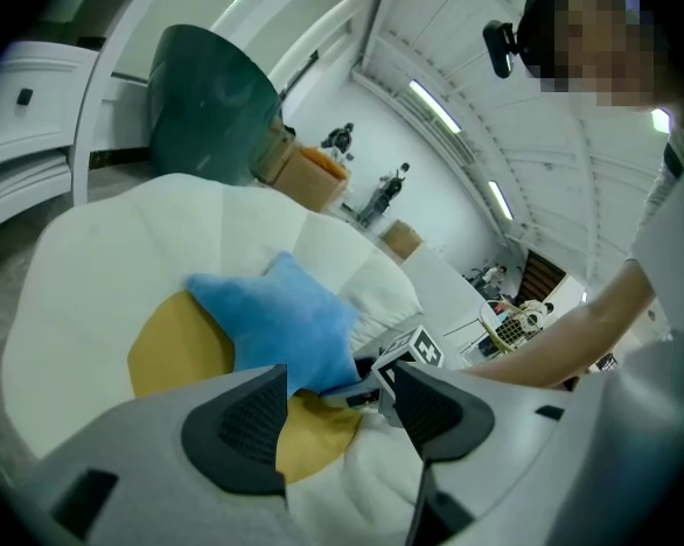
Question: Please determine how far apart the blue star-shaped pillow at pixel <280, 319> and the spot at <482, 303> are.
A) 537.7 centimeters B) 313.7 centimeters C) 183.0 centimeters D) 106.8 centimeters
Answer: C

Question: In this picture, how far from the camera is the spot at <223, 179>?
A) 78.3 centimeters B) 167.5 centimeters
Answer: A

Question: What distance is there between the spot at <378, 181> and the spot at <231, 330>?
A) 438.8 centimeters B) 816.6 centimeters C) 235.8 centimeters
Answer: A

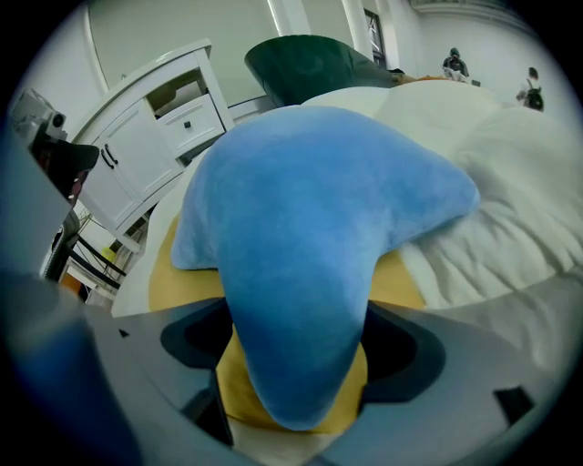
Question: Please determine how far apart the spot at <281, 162> and the spot at <219, 291> are.
A) 7.6 centimeters B) 15.5 centimeters C) 31.8 centimeters
Answer: B

Question: In this picture, how far from the camera is the spot at <190, 174>?
A) 8.8 centimeters B) 17.1 centimeters C) 33.3 centimeters
Answer: C

Question: What distance is there between the spot at <167, 242> and the spot at <190, 174>?
A) 50.4 centimeters B) 5.5 centimeters C) 24.1 centimeters D) 11.5 centimeters
Answer: C

